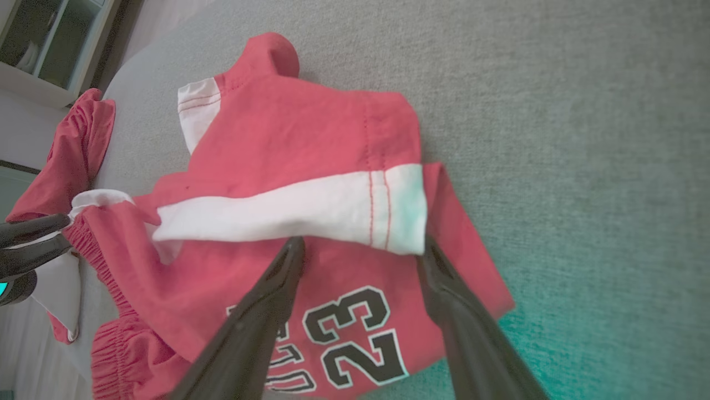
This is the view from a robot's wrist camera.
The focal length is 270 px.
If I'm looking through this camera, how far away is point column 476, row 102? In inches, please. 4.5 inches
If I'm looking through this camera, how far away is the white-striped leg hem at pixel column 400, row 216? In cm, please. 8.5 centimetres
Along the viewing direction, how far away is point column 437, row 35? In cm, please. 12.8 centimetres
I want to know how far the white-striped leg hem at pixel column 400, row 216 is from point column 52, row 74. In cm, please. 226.8 centimetres
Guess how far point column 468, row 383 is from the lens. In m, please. 0.063 metres
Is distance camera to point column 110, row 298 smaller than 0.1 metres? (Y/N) N
